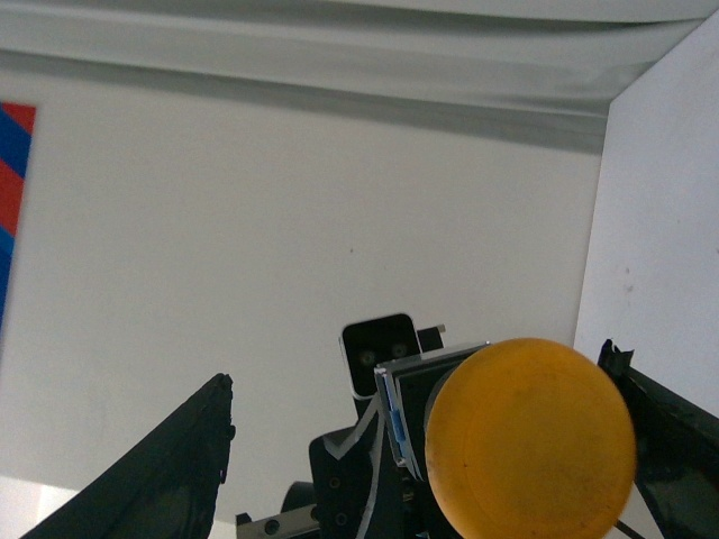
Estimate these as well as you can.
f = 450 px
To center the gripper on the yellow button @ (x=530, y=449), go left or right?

right

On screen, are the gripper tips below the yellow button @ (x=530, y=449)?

no

